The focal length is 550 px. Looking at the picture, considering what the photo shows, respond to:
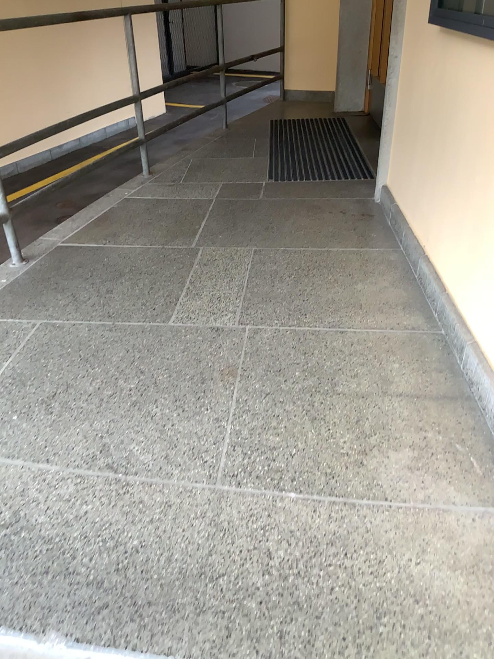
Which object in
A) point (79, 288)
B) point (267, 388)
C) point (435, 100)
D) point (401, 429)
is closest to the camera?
point (401, 429)

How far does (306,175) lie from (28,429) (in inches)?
98.2

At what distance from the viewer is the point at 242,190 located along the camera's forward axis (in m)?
3.23

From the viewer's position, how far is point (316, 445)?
1.43m

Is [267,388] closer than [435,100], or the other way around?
[267,388]

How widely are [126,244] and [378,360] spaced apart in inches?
55.3

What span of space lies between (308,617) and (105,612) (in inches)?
15.4

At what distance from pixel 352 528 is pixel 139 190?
258cm

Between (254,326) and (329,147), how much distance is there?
255cm

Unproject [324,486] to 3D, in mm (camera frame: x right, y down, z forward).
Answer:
(187, 392, 1307)

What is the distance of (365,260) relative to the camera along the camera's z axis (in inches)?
93.7

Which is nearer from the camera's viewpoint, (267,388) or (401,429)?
(401,429)

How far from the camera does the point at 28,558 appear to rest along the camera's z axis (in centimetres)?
117

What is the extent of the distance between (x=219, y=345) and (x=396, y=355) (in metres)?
0.58

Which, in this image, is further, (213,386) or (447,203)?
(447,203)

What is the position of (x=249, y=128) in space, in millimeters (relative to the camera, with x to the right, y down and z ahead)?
(31, -1624, 4594)

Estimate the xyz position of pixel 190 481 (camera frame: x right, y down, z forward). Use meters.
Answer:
(-0.14, 0.39, 1.33)

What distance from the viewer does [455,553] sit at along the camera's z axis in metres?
1.14

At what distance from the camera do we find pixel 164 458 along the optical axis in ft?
4.60

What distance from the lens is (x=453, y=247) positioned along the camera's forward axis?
1859mm

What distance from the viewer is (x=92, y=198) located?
309cm

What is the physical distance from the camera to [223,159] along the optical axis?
3807 mm

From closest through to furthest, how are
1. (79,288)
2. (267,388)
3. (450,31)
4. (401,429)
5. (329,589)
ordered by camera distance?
(329,589), (401,429), (267,388), (450,31), (79,288)
